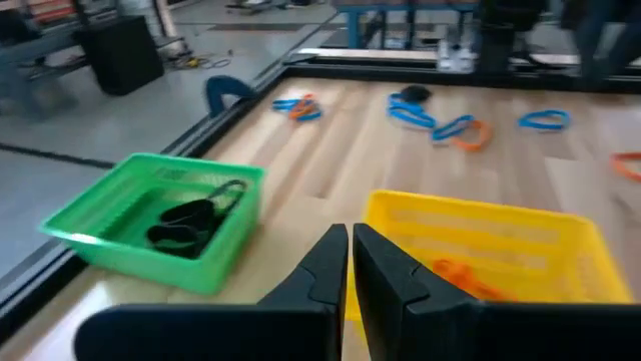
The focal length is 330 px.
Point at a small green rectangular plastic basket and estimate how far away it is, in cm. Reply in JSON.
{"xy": [103, 222], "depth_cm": 29.7}
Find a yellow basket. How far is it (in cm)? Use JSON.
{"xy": [535, 254], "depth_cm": 23.9}
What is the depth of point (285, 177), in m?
0.376
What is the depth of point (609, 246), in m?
0.268
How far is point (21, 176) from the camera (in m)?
2.011
